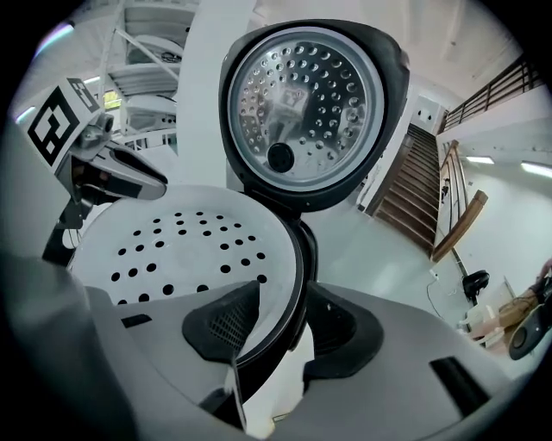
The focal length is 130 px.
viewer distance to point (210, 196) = 19.4 centimeters.
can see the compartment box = N.
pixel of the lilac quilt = No lilac quilt in view.
